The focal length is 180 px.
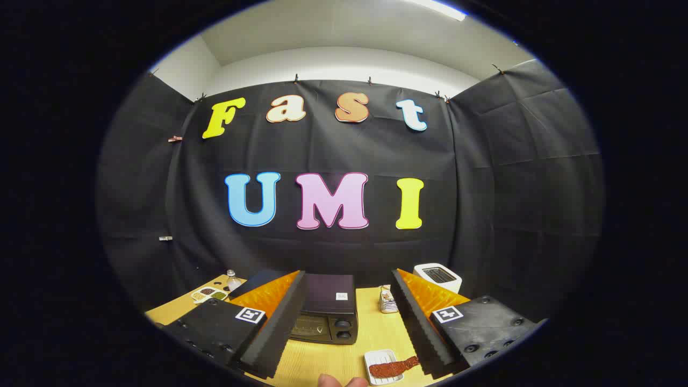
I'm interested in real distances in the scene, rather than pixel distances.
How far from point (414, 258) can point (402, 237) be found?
0.523ft

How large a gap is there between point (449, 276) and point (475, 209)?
572mm

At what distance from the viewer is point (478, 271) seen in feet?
2.37

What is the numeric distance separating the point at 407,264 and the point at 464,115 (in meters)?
1.13

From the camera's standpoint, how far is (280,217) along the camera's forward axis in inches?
32.15

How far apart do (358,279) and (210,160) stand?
1.15 m

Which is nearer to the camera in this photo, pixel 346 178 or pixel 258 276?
pixel 258 276

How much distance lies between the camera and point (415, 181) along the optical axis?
0.88 meters

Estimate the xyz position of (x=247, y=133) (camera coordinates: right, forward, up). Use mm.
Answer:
(-579, 815, 439)

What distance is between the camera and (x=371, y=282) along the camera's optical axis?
2.741 ft

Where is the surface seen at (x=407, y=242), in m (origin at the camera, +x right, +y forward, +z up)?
(0.308, 0.866, -0.249)

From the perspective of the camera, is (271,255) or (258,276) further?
(271,255)

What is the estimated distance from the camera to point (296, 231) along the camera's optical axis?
2.690 feet

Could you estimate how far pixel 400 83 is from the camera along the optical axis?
36.72 inches

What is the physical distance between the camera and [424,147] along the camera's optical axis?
90.6cm

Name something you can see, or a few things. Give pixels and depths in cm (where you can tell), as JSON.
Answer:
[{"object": "wooden table", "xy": [371, 333]}, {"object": "small white dish", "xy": [373, 359]}, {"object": "shaker", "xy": [233, 280], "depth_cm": 48.4}, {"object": "white toaster", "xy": [438, 276], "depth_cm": 47.5}, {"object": "black toaster oven", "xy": [327, 312], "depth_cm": 30.6}]

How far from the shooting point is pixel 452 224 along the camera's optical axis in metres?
0.90
